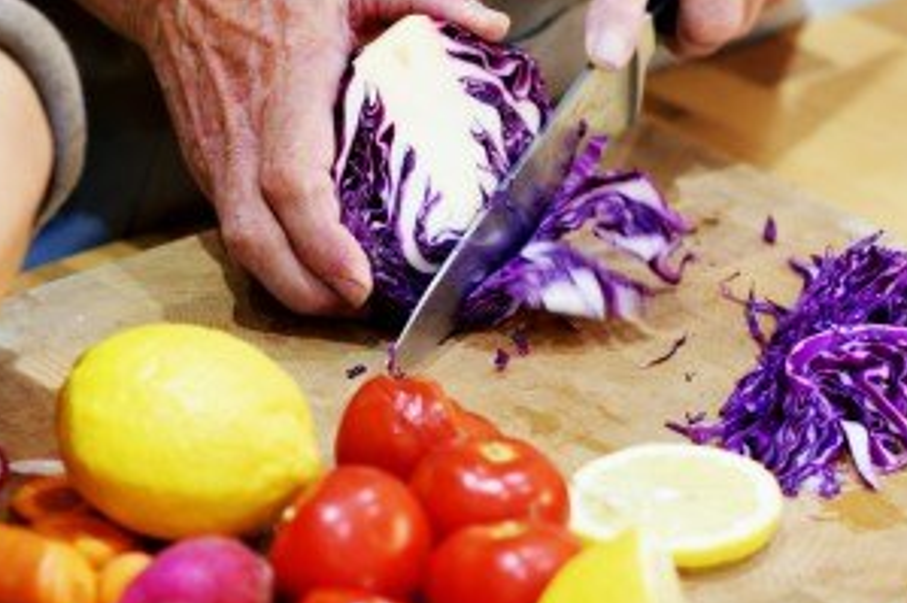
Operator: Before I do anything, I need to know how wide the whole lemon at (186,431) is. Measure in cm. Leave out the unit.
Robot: 7
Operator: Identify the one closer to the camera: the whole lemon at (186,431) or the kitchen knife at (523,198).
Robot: whole lemon
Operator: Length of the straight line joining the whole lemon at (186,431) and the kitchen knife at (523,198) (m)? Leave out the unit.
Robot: 0.29
